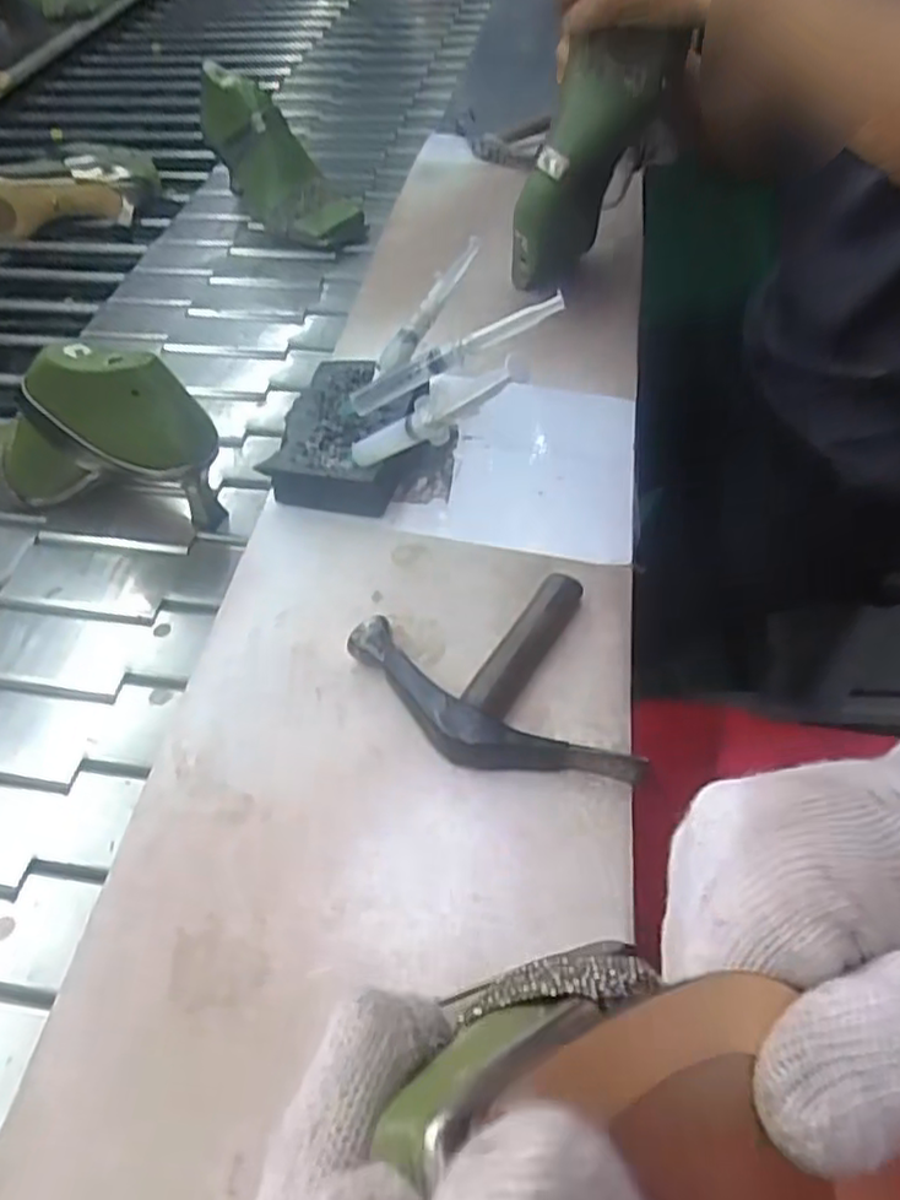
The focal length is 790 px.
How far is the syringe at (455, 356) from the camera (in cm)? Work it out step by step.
Opposite edges: (348, 409), (562, 295)
Real span ≈ 16.1 cm
Apparent span = √((562 − 348)² + (409 − 295)²) = 242 px
Distance = focal length × real span ÷ apparent span = 790 × 16.1 ÷ 242 = 52.6 cm
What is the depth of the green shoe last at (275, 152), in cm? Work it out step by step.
Opposite edges: (203, 62), (355, 243)
Real span ≈ 26.6 cm
Apparent span = √((355 − 203)² + (243 − 62)²) = 236 px
Distance = focal length × real span ÷ apparent span = 790 × 26.6 ÷ 236 = 89.0 cm
